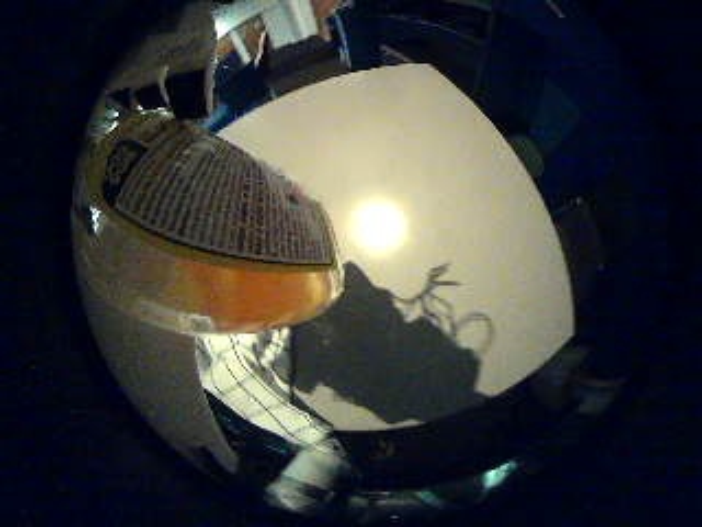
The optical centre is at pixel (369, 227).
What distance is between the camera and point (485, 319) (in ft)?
0.567

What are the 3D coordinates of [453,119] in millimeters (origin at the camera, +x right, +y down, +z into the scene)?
(174, -221, 300)

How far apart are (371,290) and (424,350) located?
106 mm

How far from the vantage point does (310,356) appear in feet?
0.590

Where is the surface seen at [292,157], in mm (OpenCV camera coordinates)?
(-165, -134, 307)

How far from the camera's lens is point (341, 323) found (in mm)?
195

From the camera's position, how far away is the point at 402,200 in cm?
24.5

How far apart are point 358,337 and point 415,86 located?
1.843 feet

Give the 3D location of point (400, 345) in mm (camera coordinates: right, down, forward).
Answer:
(35, 158, 177)

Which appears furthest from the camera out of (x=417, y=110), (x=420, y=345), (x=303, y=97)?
(x=303, y=97)

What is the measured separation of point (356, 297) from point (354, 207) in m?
0.130

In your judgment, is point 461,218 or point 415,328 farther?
point 461,218

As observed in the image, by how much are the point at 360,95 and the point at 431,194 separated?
0.333 meters

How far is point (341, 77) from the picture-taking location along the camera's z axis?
1.390 ft

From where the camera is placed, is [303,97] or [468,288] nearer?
[468,288]

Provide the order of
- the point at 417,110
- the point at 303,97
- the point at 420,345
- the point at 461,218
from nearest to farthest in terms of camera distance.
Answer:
the point at 420,345 < the point at 461,218 < the point at 417,110 < the point at 303,97

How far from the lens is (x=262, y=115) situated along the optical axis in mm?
405

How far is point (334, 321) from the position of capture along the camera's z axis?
0.644 feet

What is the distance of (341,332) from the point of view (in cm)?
19.0

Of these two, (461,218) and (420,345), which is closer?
(420,345)

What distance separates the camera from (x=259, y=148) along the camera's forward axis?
338 millimetres

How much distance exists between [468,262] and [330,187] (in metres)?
0.241

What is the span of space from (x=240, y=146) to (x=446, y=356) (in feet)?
2.123
